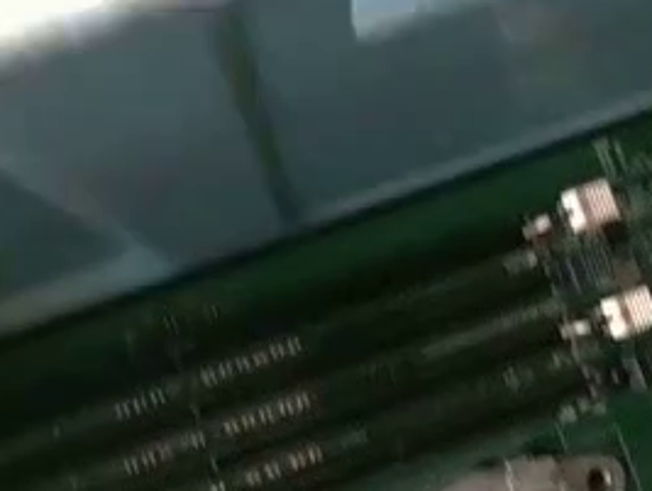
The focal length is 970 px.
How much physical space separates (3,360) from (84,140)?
10.4cm

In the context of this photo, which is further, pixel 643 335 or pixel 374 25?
pixel 643 335

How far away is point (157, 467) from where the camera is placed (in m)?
0.180

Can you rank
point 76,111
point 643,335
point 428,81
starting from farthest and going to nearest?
point 643,335
point 428,81
point 76,111

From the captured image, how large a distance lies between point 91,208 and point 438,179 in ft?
0.264

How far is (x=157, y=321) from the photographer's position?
185 millimetres

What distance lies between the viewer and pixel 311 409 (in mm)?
181

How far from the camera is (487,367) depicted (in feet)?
0.593

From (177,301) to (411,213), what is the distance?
0.047 metres

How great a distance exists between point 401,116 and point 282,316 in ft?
0.217

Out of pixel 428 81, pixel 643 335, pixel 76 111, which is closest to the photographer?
pixel 76 111

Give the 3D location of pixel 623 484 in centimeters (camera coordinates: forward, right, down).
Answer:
(17.9, 5.7, 4.6)

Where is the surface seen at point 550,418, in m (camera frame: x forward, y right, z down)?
(0.181, 0.043, 0.033)

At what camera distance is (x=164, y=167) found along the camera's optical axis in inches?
4.41

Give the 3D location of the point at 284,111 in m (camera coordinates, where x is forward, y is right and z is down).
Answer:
(0.106, -0.004, -0.014)

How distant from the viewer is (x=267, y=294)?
185mm

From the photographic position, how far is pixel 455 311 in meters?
0.182

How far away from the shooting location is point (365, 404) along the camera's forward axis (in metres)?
0.181

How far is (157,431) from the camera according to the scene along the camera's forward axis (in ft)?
0.595

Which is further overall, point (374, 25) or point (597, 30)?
point (597, 30)

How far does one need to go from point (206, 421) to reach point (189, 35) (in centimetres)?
11.6

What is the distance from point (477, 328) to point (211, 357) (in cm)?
5.0

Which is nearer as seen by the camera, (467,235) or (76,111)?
(76,111)
